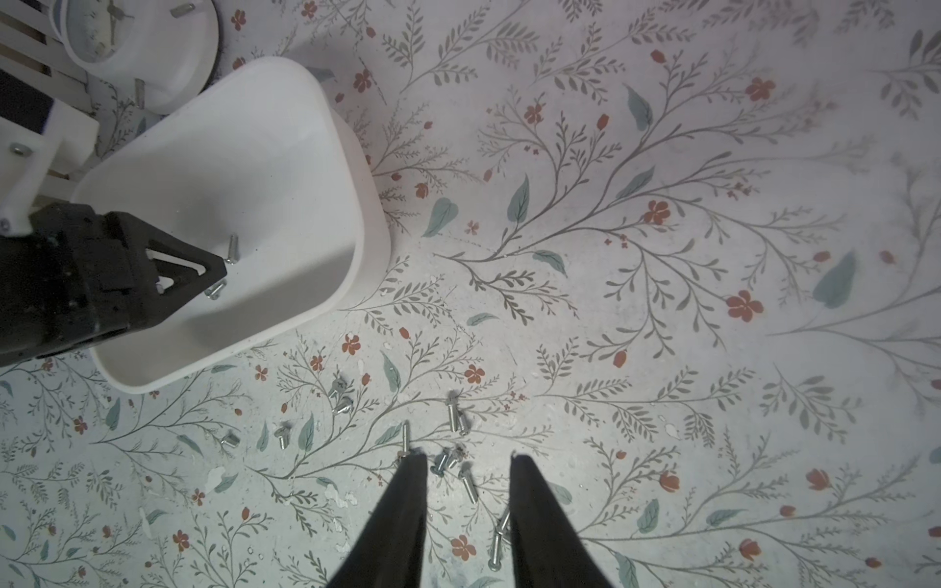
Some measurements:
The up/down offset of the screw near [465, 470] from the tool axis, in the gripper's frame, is 14 centimeters down.
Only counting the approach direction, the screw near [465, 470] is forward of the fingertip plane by 10 centimeters.
